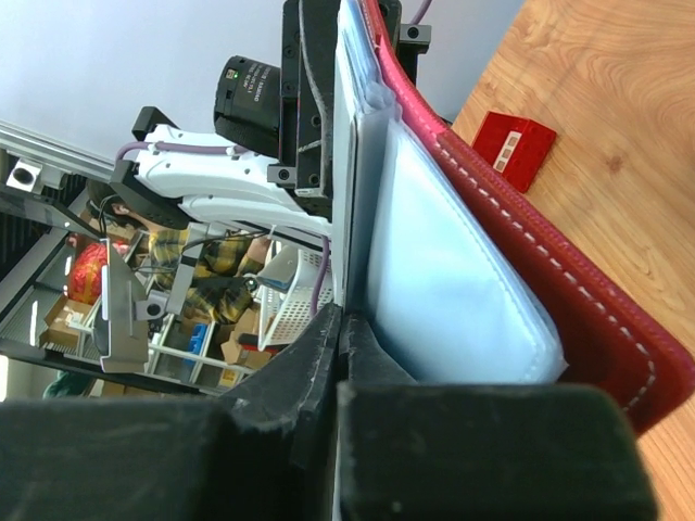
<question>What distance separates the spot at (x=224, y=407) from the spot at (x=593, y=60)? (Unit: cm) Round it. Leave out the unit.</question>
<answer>48</answer>
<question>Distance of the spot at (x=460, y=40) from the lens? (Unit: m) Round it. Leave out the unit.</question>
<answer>0.66</answer>
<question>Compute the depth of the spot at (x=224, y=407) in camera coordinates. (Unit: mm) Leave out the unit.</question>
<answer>41</answer>
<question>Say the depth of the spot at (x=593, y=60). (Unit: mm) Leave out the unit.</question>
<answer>413</answer>
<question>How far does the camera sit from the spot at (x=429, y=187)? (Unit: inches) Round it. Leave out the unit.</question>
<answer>4</answer>
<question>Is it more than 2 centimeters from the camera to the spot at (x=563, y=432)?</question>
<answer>Yes</answer>
